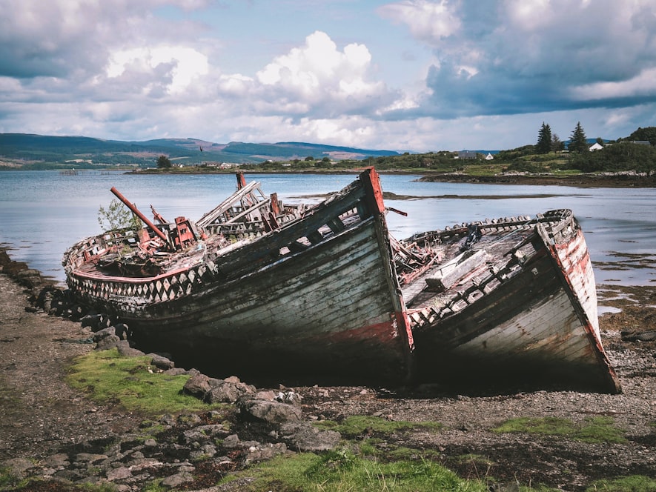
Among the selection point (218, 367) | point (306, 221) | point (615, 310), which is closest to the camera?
point (306, 221)

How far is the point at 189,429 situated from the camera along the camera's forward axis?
897cm

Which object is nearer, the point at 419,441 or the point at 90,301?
the point at 419,441

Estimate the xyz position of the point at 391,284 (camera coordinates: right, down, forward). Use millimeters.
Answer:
(1243, 769, 11132)

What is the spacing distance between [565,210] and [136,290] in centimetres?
1173

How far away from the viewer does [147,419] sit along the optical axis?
9.59m

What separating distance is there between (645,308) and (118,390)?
595 inches

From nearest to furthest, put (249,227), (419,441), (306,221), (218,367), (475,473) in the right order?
(475,473) < (419,441) < (306,221) < (218,367) < (249,227)

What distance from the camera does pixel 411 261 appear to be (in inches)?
704

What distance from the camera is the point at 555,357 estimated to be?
1078 centimetres

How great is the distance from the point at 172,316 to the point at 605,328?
11.5 meters

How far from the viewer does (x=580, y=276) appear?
38.2 feet

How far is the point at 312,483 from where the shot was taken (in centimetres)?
678

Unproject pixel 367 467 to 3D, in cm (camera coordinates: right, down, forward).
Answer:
(49, 276, 701)

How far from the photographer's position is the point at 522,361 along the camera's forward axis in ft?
35.9

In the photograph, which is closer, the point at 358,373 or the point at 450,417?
the point at 450,417

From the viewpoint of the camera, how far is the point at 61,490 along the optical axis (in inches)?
268

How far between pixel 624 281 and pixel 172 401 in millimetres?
18190

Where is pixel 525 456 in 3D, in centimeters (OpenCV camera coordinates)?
(264, 282, 757)

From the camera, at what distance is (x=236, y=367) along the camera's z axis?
13.2 metres

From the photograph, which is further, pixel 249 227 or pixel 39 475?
pixel 249 227

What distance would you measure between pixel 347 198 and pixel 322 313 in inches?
95.9

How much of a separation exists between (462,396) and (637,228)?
34.4 meters
